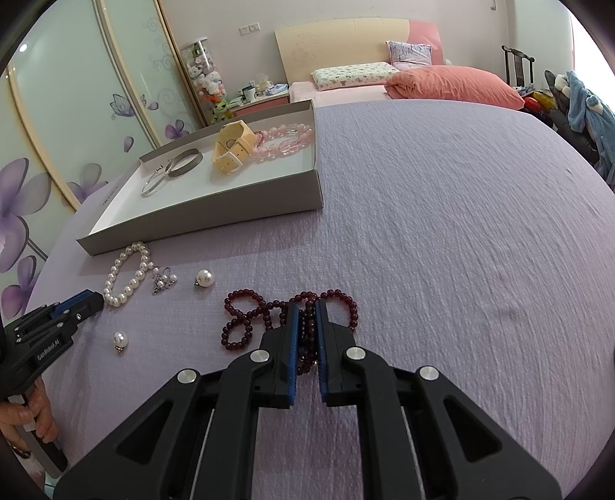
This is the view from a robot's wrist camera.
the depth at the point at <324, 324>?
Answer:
Measured from the camera, the point at <324, 324> is 9.1 cm away.
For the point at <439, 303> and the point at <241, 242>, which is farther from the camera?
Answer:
In this photo, of the point at <439, 303> and the point at <241, 242>, the more distant one is the point at <241, 242>.
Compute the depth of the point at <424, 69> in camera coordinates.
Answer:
From where the picture was taken, the point at <424, 69> is about 87.0 cm away.
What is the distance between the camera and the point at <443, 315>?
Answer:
By my estimate, the point at <443, 315> is 11.1 cm from the camera.
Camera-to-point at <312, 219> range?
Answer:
By my estimate, the point at <312, 219> is 17.9 cm from the camera.
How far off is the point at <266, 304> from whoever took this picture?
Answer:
The image puts the point at <266, 304> at a depth of 13.9 cm.
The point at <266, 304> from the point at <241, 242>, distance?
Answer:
The distance of the point at <266, 304> from the point at <241, 242> is about 6.2 cm.
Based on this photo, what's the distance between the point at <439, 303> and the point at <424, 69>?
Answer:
The point at <439, 303> and the point at <424, 69> are 135.8 cm apart.
